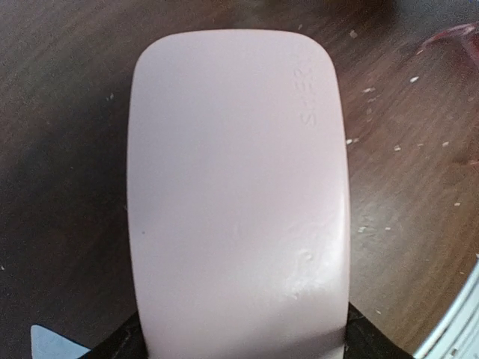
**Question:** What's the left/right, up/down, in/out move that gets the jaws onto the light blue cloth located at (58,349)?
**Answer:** Estimate: 141 millimetres to the left, 76 millimetres down and 1 millimetre back.

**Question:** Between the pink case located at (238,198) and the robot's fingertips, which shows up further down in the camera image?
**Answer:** The robot's fingertips are further down in the camera image.

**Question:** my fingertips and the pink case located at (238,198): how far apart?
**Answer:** It measures 59 millimetres.

